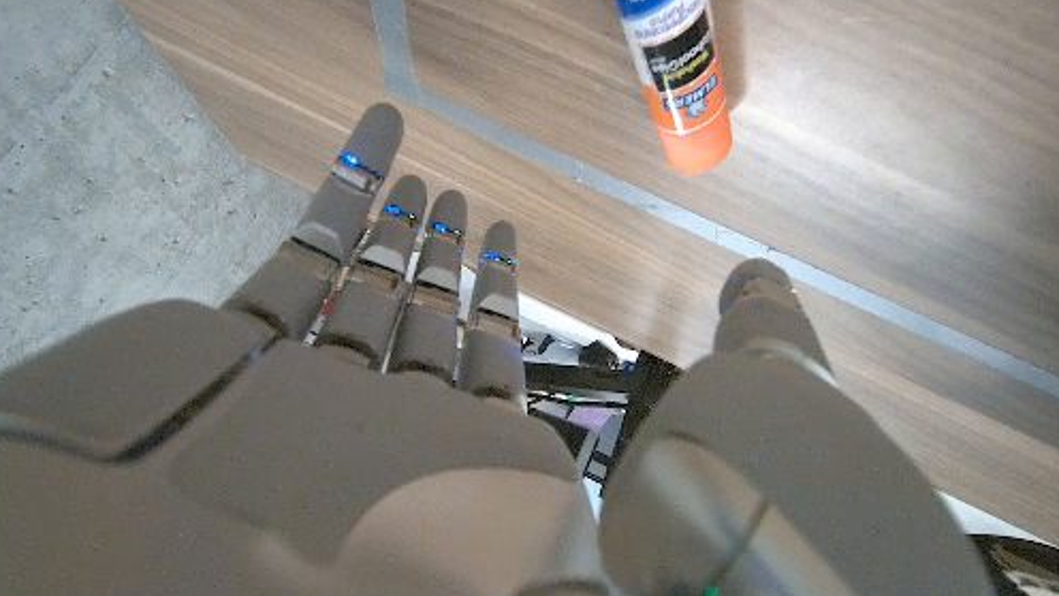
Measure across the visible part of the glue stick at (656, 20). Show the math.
True span ≈ 2.6 cm
Endpoints: (623, 27), (711, 10)
Apparent span = √((711 − 623)² + (27 − 10)²) = 90 px
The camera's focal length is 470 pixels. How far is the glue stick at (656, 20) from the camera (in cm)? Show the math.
Depth = focal length × true span / apparent span = 470 × 2.6 / 90 = 13.6 cm
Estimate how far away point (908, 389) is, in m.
0.335
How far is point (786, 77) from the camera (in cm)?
17.0
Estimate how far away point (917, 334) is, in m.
0.271
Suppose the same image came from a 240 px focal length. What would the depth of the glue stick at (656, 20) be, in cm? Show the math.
Depth = focal length × true span / apparent span = 240 × 2.6 / 90 = 6.9 cm
